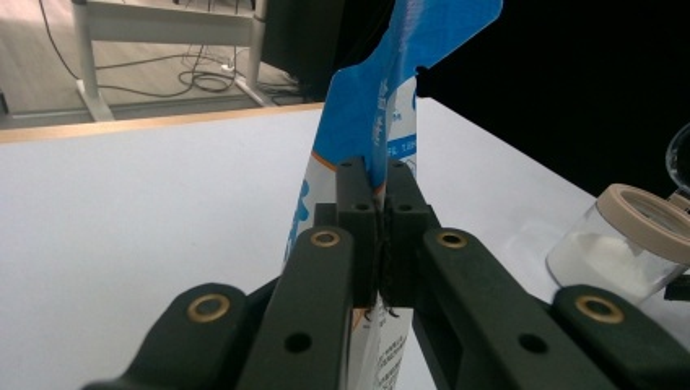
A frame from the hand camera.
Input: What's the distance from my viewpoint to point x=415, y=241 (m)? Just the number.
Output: 0.084
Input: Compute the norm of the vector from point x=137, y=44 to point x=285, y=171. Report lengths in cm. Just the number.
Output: 224.0
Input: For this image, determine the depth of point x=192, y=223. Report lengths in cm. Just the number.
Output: 26.1
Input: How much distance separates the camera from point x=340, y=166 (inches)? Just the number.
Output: 4.5
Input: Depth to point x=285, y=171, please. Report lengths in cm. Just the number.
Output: 34.7
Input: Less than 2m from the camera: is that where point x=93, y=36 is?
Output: Yes
